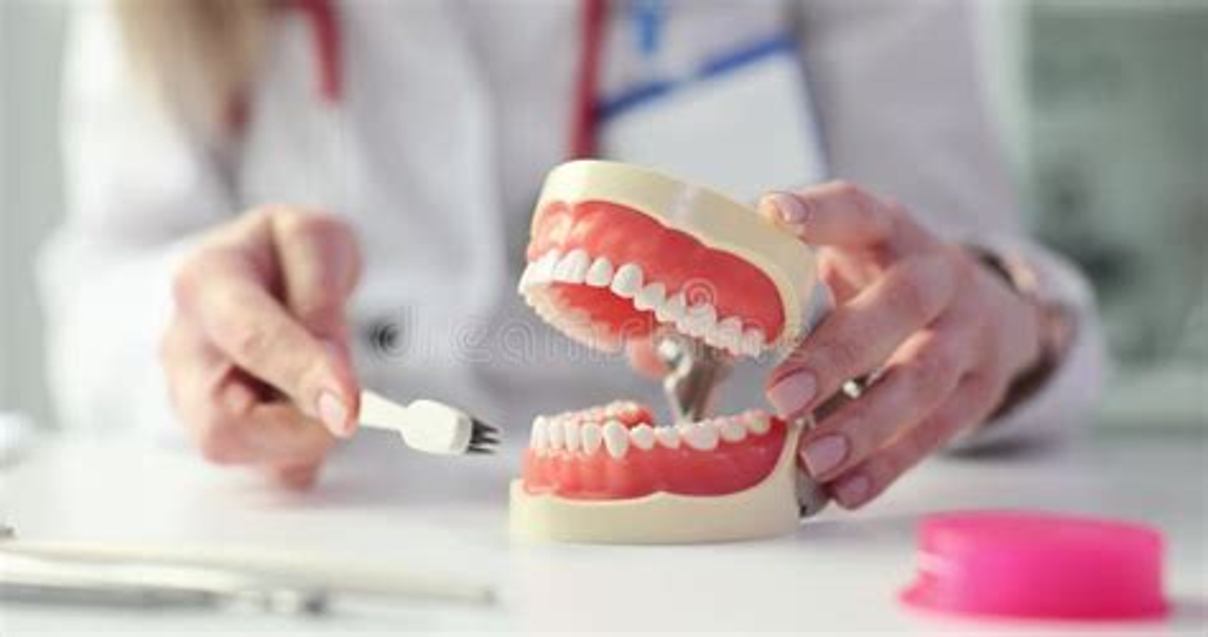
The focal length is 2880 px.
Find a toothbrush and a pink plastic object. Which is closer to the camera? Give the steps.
Toothbrush: at (429, 426), depth ≈ 88.6 cm
Pink plastic object: at (1038, 566), depth ≈ 76.7 cm
Comparison: 76.7 < 88.6
Answer: pink plastic object
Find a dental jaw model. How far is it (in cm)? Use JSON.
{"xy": [694, 324], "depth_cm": 87.0}
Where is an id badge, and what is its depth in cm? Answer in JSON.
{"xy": [722, 123], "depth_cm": 130.6}
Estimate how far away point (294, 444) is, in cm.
100.6
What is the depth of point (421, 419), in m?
0.889
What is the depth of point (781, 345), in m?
0.894
